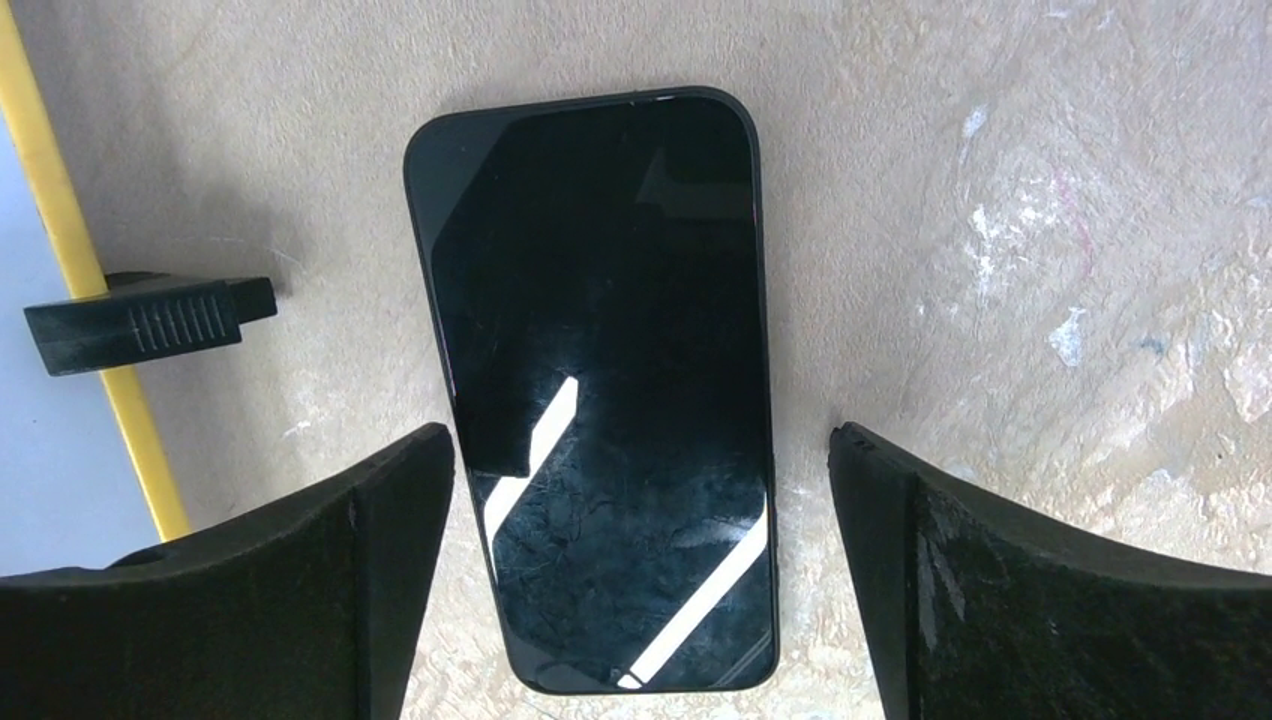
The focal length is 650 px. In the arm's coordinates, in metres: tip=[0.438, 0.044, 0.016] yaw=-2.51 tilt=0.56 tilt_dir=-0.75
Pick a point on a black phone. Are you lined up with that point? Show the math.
Black phone: pixel (585, 198)
Where the gripper would land: (641, 435)
Gap right in the picture ~ -0.011 m
Gap up in the picture ~ 0.053 m
Picture right, in the arm's axes = (cos(yaw), sin(yaw)) = (cos(-2.51), sin(-2.51)) = (-0.807, -0.590)
Picture up, in the arm's axes = (-sin(yaw), cos(yaw)) = (0.590, -0.807)
Move = gap right * picture right + gap up * picture up = -0.011 * (-0.807, -0.590) + 0.053 * (0.590, -0.807) = (0.040, -0.036) m
Target = tip + move = (0.438, 0.044) + (0.040, -0.036) = (0.478, 0.008) m
Length of the move = sqrt(0.040**2 + (-0.036)**2) = 0.054 m
Lined up (within 0.02 m)? 0.054 >= 0.02, so no
